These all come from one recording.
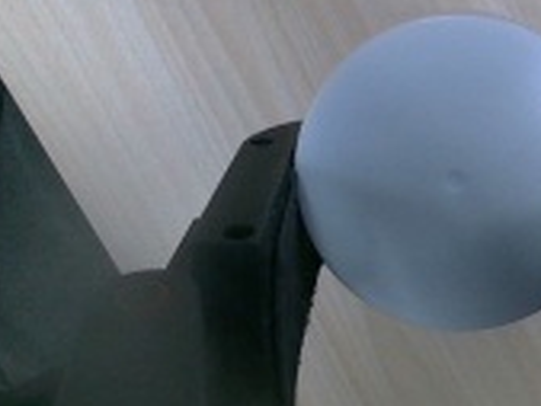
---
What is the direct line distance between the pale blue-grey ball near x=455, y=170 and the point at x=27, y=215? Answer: About 25.8 centimetres
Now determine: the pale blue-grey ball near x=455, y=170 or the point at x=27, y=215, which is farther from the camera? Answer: The point at x=27, y=215
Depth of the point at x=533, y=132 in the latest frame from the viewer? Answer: About 7.6 centimetres
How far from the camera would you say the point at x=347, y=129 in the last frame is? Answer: About 8.2 centimetres
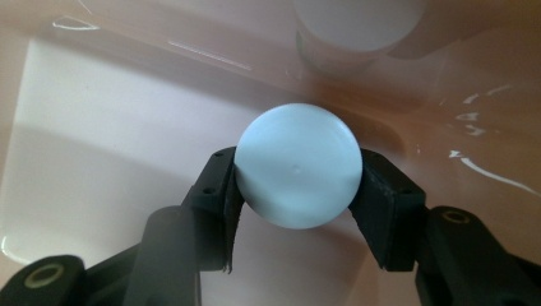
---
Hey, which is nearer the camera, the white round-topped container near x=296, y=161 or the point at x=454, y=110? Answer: The white round-topped container near x=296, y=161
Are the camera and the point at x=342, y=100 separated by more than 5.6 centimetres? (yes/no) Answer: Yes
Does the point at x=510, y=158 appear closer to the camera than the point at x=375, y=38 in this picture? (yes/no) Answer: No
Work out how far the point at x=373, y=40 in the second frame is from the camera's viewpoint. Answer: About 8.3 centimetres
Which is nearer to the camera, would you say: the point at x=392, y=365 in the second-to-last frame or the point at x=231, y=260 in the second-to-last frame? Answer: The point at x=231, y=260 in the second-to-last frame
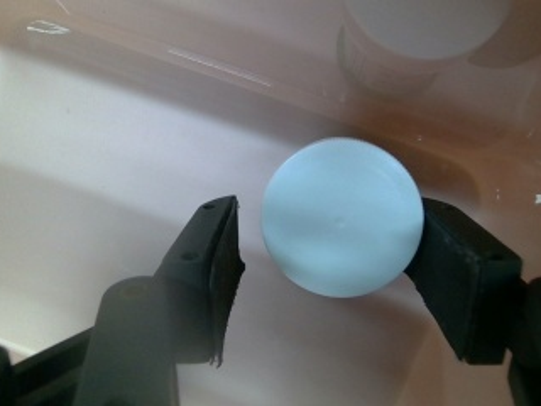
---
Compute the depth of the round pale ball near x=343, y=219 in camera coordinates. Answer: About 8.1 centimetres
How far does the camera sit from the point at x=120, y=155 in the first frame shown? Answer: About 22.0 centimetres
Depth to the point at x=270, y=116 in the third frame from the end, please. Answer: About 20.4 centimetres
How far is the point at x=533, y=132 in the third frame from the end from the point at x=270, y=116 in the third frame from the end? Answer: About 13.3 centimetres
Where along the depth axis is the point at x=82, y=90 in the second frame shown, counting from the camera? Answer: About 14.6 centimetres
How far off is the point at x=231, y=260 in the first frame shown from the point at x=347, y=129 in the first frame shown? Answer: About 2.1 centimetres
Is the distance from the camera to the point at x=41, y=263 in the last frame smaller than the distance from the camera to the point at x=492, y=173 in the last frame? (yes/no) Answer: No
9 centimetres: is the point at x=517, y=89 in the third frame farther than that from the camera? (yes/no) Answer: Yes
